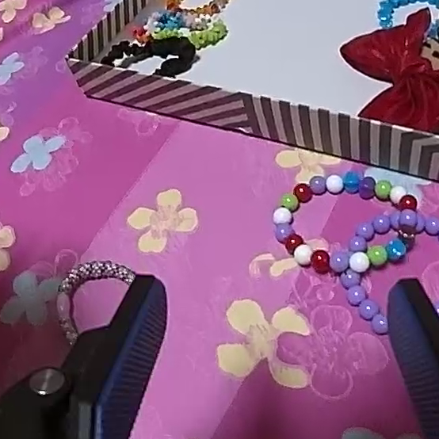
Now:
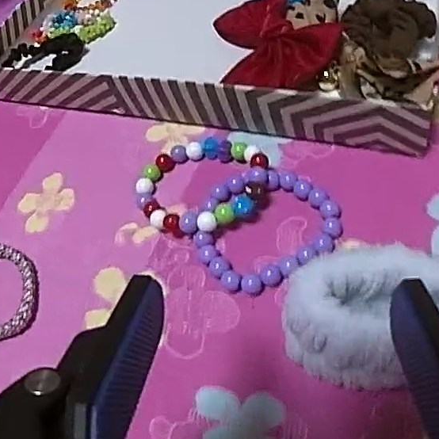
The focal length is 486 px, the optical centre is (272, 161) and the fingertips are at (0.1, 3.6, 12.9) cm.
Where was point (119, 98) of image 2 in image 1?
[251, 118]
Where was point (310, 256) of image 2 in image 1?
out of view
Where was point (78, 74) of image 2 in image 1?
[206, 88]
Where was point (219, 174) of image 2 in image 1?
[361, 211]
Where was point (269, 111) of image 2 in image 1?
[419, 153]
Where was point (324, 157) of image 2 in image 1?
out of view
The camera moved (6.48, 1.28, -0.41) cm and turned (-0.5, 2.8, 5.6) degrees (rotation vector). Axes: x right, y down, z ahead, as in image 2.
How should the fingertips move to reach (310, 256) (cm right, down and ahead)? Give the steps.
Same point in image 1: out of view, so can't triangulate
Depth ≈ 21.2 cm
Right of the camera = (x - centre x) × depth / focal length = (310 - 272) × 21.2 / 486 = 1.7 cm
Down from the camera = (y - centre y) × depth / focal length = (256 - 161) × 21.2 / 486 = 4.1 cm
Offset = (right, down, depth) - fingertips = (1.7, 4.1, 21.2) - (0.1, 3.6, 12.9) = (1.6, 0.5, 8.3) cm
Between the fingers? no
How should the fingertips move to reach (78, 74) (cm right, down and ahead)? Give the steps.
Same point in image 1: (206, 88)
Lens distortion: too large to triangulate
Depth ≈ 27.5 cm
Right of the camera ≈ -11.8 cm
Down from the camera ≈ -5.3 cm
Offset = (right, down, depth) - fingertips = (-11.8, -5.3, 27.5) - (0.1, 3.6, 12.9) = (-11.9, -8.9, 14.6) cm
Between the fingers? no
